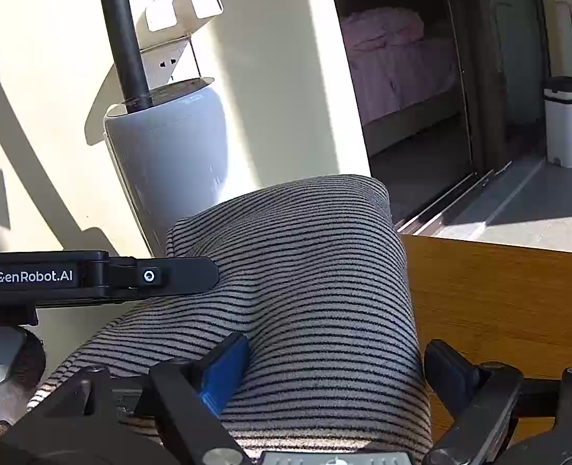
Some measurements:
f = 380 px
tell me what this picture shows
a gripper's dark jaws are around a striped grey and black piece of fabric, with a pale wall, power sockets and a doorway to a room with pink bedding behind it.
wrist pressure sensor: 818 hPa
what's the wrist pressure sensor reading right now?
it reads 818 hPa
Is the point at (525,292) in excess of 0.1 m from the lens?
Yes
From the camera, how far is the point at (566,307) (meters)?
0.176 m
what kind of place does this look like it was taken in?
it looks like the inside of a home, with a bedroom in the background.
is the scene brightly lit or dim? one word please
bright
